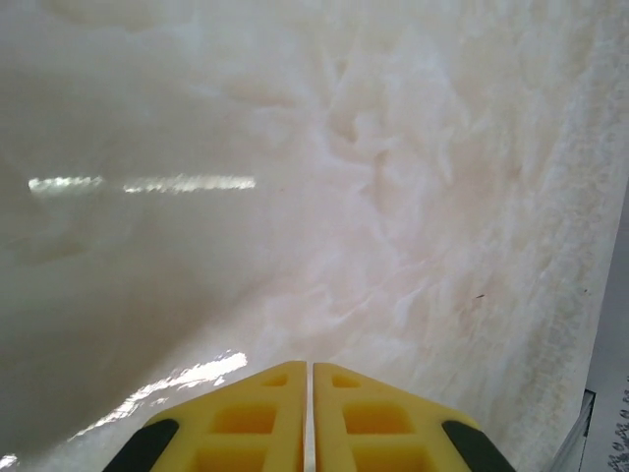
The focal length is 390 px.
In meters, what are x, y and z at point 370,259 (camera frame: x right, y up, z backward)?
(0.023, -0.007, -0.144)

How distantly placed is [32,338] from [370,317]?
0.11 metres

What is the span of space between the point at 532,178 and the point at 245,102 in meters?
0.22

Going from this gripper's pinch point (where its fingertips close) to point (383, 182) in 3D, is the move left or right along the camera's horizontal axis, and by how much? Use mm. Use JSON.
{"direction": "right", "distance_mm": 27}

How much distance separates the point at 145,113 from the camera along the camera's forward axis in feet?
0.27

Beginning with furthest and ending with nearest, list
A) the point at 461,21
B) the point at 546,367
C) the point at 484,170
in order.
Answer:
the point at 546,367 → the point at 484,170 → the point at 461,21

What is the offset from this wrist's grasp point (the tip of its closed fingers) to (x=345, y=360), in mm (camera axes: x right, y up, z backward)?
(13, -11, -52)

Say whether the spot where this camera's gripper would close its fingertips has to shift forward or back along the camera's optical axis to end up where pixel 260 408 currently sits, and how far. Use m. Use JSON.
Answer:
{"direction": "back", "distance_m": 0.023}

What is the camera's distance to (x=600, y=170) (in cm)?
37.3

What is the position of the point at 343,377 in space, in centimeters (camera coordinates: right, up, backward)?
(0.7, -2.9, -8.2)

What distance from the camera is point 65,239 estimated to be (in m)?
0.07

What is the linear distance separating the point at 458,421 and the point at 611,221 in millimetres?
527

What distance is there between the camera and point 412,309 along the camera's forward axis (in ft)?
0.56

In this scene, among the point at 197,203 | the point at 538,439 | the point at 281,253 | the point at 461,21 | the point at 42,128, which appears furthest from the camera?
the point at 538,439

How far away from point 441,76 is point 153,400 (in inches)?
5.99

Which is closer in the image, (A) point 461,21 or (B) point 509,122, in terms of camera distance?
(A) point 461,21

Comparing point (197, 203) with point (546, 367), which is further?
point (546, 367)

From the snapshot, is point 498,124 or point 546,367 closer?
point 498,124

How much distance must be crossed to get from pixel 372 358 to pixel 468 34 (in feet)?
0.46

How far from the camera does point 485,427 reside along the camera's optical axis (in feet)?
0.90

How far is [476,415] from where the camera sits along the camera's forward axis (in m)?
0.26

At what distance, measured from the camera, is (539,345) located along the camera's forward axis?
1.101 feet

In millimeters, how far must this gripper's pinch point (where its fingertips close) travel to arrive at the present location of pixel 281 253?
37

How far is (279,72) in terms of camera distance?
0.10 meters

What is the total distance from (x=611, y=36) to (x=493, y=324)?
26.2cm

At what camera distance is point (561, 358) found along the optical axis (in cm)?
40.9

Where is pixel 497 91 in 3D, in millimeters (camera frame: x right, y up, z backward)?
(95, 74, -191)
